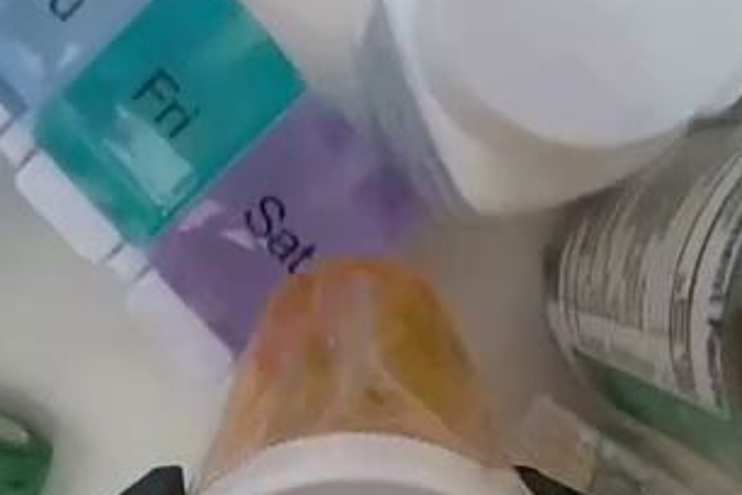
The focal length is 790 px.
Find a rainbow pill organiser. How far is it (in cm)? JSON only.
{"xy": [90, 54], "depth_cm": 14.9}
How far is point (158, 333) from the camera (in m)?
0.162
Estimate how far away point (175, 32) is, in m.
0.147
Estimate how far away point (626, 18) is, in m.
0.093
